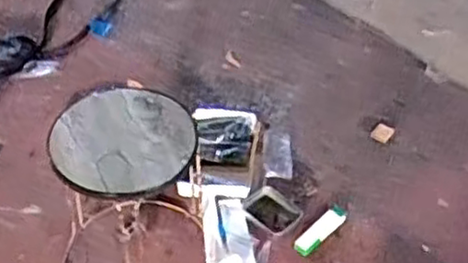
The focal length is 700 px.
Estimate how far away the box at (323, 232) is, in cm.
183.6
